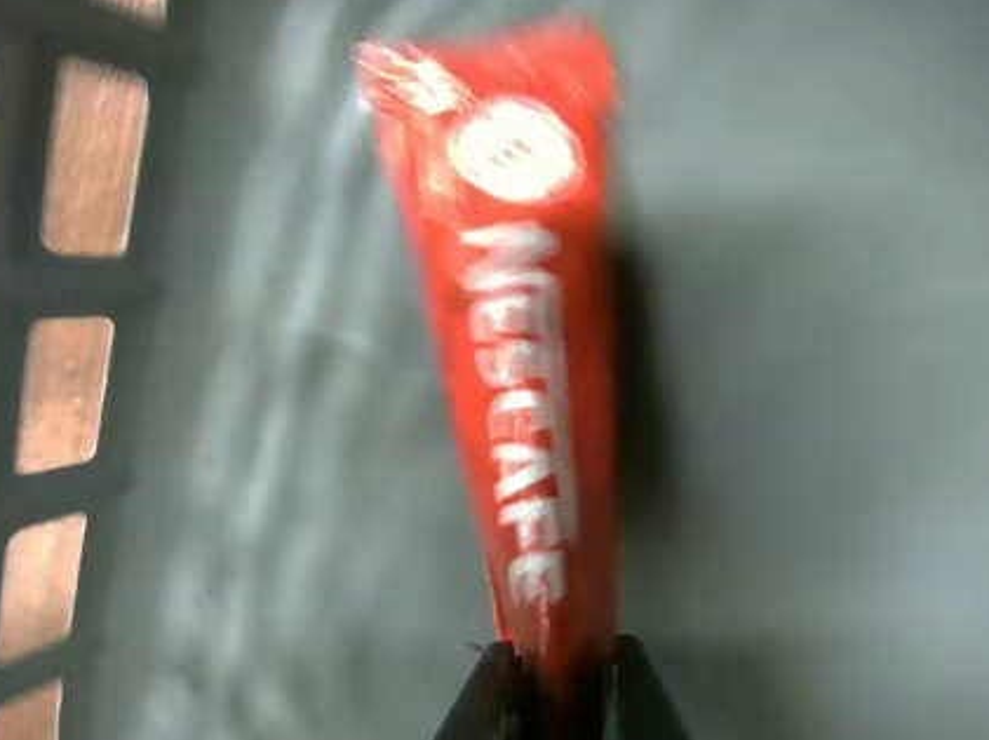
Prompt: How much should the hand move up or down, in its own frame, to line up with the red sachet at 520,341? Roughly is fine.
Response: up by 38 millimeters

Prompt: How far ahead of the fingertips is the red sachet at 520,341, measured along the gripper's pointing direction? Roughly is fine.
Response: 20 millimeters

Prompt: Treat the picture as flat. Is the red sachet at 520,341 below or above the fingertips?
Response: above

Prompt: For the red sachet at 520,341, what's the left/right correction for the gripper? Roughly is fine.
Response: left by 6 millimeters

